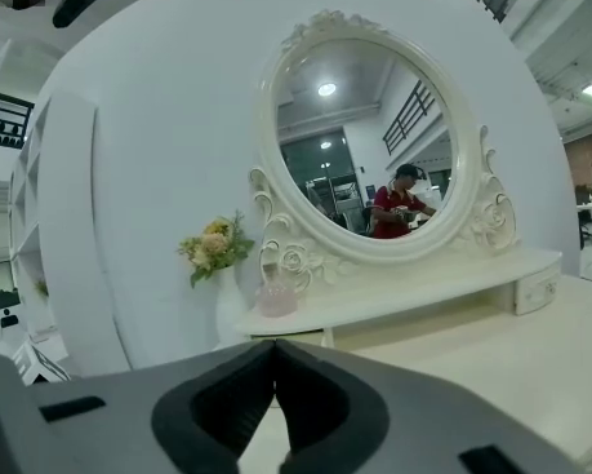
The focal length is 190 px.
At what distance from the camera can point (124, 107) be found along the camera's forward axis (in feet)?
1.819

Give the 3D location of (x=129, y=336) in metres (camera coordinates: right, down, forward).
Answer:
(-0.670, 0.403, 0.570)

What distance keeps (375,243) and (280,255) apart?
0.692 ft

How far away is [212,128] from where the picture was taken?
49.3 centimetres

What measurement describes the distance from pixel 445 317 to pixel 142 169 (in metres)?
0.957

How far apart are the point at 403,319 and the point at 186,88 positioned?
2.990ft

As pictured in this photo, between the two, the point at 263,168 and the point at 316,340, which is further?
the point at 263,168

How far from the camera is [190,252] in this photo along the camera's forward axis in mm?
426

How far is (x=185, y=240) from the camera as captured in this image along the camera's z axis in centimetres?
44.1

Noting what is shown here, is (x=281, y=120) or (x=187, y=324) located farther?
(x=187, y=324)

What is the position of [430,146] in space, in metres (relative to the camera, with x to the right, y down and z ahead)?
(0.345, -0.232, 0.432)

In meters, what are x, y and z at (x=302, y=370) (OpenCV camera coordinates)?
(0.004, 0.059, 0.077)

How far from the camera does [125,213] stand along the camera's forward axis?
21.74 inches

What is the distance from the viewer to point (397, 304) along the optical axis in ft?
1.010

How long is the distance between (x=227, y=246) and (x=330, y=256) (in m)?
0.230

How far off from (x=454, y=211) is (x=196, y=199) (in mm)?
650

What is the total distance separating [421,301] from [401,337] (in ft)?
0.318

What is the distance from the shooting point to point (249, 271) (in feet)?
1.606

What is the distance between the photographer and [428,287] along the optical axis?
33.9cm

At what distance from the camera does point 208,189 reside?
1.638 ft

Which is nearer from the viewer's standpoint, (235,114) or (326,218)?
(326,218)

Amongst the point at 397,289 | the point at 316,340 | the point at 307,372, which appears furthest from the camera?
the point at 397,289

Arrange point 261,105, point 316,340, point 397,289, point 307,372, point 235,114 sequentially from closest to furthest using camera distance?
1. point 307,372
2. point 316,340
3. point 397,289
4. point 261,105
5. point 235,114
